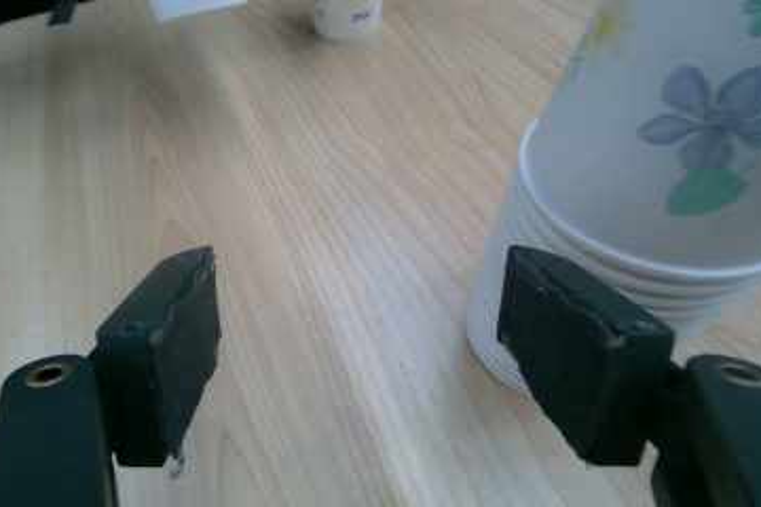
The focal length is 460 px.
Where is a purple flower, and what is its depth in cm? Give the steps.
Location: (707, 121)
Endpoints: (703, 75), (708, 166)
Size in the image = sqrt((708 - 703)^2 + (166 - 75)^2) = 91 px
Real size: about 1.8 cm
Depth = focal length * real size / size in the image = 460 * 1.8 / 91 = 9.1 cm
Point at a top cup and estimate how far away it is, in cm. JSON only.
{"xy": [652, 153], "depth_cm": 9.6}
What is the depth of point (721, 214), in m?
0.10
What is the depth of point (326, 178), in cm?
27.2
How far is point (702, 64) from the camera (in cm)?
8.3
